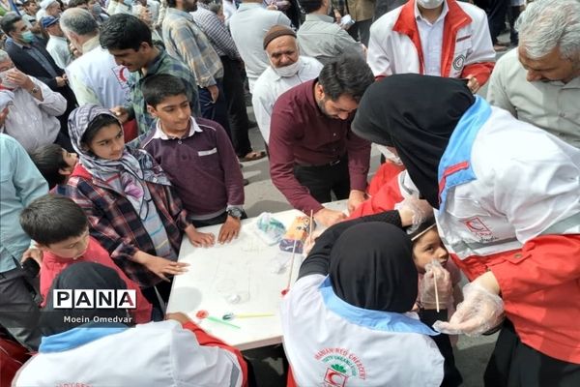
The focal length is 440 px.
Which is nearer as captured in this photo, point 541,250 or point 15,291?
point 541,250

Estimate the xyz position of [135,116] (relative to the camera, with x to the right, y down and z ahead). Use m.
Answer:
(-1.03, -0.51, 2.95)

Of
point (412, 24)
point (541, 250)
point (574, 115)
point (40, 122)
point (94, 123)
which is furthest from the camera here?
point (40, 122)

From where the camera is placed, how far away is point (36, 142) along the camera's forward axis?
9.77 ft

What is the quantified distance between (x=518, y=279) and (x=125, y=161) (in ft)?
5.56

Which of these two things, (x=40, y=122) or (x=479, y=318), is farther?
(x=40, y=122)

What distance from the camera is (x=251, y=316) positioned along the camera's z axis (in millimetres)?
1695

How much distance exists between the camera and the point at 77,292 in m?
1.45

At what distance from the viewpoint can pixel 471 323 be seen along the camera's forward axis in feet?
3.99

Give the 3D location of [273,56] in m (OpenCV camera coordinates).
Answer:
(-0.10, -0.82, 2.67)

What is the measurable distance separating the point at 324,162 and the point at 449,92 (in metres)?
1.33

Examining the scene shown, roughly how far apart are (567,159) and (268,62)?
9.37 feet

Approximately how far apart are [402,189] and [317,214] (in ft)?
1.73

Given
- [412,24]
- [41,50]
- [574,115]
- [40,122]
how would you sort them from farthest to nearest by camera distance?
[41,50], [40,122], [412,24], [574,115]

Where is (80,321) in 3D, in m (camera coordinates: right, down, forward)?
(-0.68, 0.42, 1.44)

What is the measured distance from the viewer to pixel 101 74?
9.86 ft

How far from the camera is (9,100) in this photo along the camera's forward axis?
9.25 feet

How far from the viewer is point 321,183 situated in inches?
103

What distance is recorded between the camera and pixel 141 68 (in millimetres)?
2730

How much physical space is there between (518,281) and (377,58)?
1.76m

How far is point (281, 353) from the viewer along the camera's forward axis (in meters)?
2.24

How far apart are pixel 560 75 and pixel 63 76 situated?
438 centimetres

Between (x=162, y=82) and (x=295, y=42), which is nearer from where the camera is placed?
(x=162, y=82)
